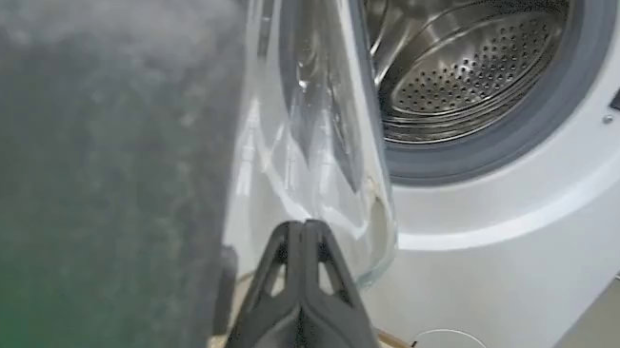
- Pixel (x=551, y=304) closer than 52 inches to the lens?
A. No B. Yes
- B
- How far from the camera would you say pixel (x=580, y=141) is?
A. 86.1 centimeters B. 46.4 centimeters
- B
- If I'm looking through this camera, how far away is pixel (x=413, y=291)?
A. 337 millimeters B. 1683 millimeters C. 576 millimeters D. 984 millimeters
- C
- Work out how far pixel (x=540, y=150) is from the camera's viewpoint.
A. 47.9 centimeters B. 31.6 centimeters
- A
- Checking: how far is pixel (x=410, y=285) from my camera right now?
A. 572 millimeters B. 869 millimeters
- A
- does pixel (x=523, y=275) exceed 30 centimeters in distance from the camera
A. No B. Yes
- B
